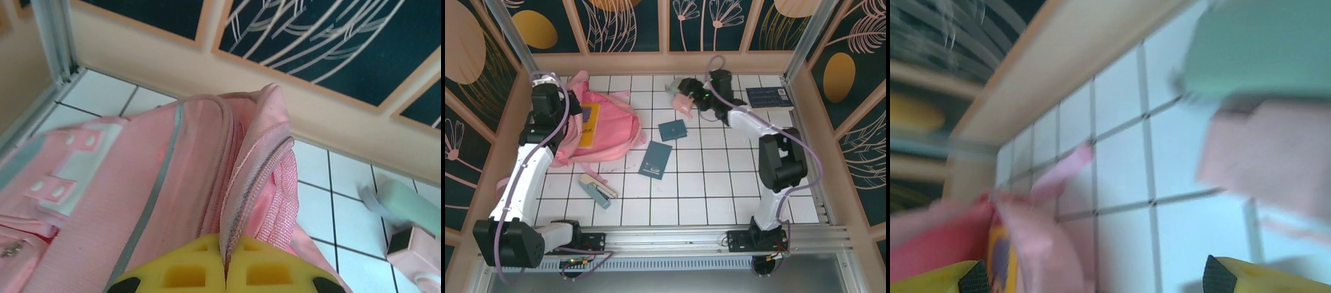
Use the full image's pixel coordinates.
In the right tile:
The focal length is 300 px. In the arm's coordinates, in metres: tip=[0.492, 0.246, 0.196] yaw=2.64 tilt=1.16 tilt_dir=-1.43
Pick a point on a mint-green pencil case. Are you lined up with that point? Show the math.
Mint-green pencil case: at (1270, 41)
Where the gripper would land if lowered straight down: (1321, 270)
Offset right in the image ≈ 0.025 m (measured in the arm's xy plane; from this camera angle, the point appears left of the landing spot)
Offset up in the image ≈ 0.140 m
Image right, in the arm's axes = (cos(yaw), sin(yaw)) = (cos(2.64), sin(2.64)) = (-0.877, 0.481)
Image up, in the arm's axes = (-sin(yaw), cos(yaw)) = (-0.481, -0.877)
Move = offset right × image right + offset up × image up = 0.025 × (-0.877, 0.481) + 0.140 × (-0.481, -0.877) = (-0.089, -0.111) m
Target = tip + move = (0.492, 0.246) + (-0.089, -0.111) = (0.403, 0.135) m
Length of the move = √((-0.089)² + (-0.111)²) = 0.142 m
Lined up (within 0.02 m)? 0.142 ≥ 0.02, so no
